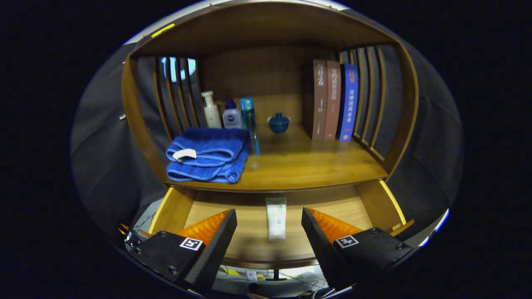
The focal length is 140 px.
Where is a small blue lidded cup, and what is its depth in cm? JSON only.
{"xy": [278, 122], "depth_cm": 40.5}
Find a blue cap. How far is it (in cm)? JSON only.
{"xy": [230, 104], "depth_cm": 38.2}
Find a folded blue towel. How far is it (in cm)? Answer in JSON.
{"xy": [207, 154], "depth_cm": 26.2}
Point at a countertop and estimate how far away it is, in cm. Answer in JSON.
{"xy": [299, 167], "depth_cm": 28.5}
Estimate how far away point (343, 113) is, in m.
0.319
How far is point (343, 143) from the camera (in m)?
0.362
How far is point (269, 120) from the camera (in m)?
0.425
